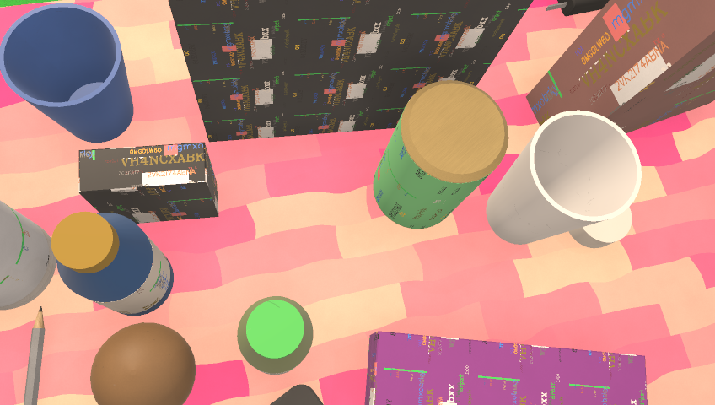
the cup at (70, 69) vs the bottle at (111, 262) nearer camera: The bottle.
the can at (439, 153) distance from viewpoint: 360 mm.
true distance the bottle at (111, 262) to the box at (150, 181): 64 mm.
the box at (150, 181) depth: 376 mm.
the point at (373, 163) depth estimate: 485 mm.
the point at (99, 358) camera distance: 373 mm.
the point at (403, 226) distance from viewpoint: 469 mm.
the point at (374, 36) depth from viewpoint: 354 mm.
